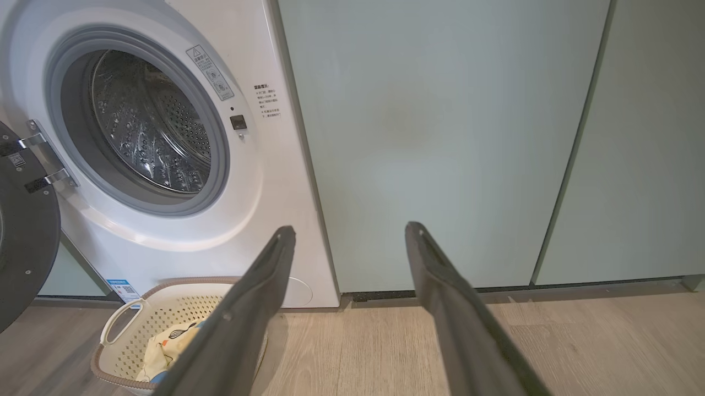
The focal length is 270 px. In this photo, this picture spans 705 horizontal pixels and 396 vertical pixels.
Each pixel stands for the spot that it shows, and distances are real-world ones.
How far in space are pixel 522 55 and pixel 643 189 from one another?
1.122 ft

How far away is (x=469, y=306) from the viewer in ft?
0.219

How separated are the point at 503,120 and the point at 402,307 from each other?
477 mm

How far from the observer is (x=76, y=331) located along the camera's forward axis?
2.391 ft

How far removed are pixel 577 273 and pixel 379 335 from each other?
0.440m

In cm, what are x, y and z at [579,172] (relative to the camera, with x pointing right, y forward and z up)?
(37.7, 43.6, 4.0)

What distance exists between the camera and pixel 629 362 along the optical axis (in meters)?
0.483

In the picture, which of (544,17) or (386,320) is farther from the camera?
(386,320)

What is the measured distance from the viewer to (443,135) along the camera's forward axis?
1.358ft

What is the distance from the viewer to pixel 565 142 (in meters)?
0.411

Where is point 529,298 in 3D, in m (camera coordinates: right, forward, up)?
(0.427, 0.638, -0.245)

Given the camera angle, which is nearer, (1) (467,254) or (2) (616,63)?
(2) (616,63)

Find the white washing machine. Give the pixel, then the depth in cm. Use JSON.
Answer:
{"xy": [264, 181], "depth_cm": 47.1}

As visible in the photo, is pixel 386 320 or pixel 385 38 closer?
pixel 385 38

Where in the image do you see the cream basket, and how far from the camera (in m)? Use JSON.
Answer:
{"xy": [118, 335], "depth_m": 0.521}

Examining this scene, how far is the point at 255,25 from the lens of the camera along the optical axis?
1.135 feet

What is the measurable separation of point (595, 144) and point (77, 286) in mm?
1199

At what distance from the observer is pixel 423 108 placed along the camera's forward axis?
1.293 ft

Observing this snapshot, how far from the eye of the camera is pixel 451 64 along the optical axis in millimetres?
363
